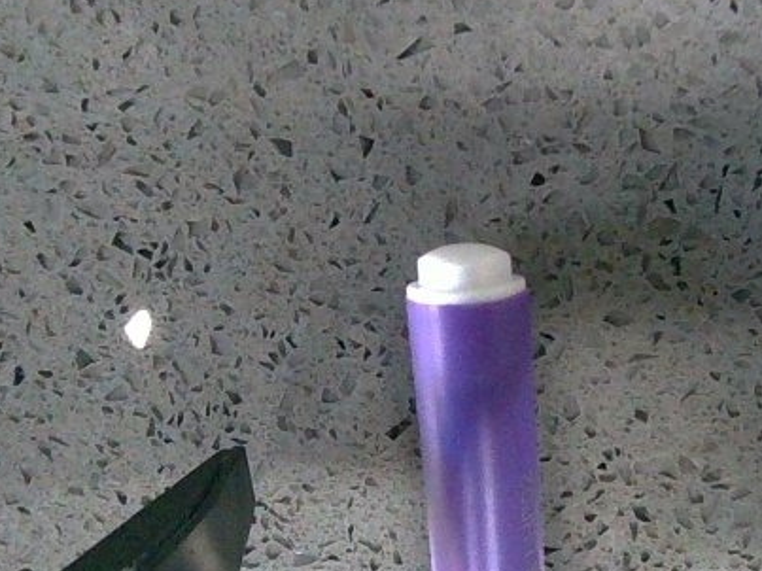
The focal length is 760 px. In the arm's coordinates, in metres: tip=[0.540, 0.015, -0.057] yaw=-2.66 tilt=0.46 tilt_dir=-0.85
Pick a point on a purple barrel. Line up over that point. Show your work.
Purple barrel: at (481, 519)
Going straight down, the gripper lands at: (542, 480)
Gap right in the picture ≈ -0.008 m
Gap up in the picture ≈ -0.004 m
Picture right, in the arm's axes = (cos(yaw), sin(yaw)) = (cos(-2.66), sin(-2.66)) = (-0.886, -0.463)
Picture up, in the arm's axes = (-sin(yaw), cos(yaw)) = (0.463, -0.886)
Move = gap right · picture right + gap up · picture up = -0.008 · (-0.886, -0.463) + (-0.004) · (0.463, -0.886) = (0.005, 0.007) m
New position = tip + move = (0.540, 0.015) + (0.005, 0.007) = (0.545, 0.022) m
Distance to move = √(0.005² + 0.007²) = 0.009 m
Already lined up (within 0.02 m)? 0.009 < 0.02, so yes
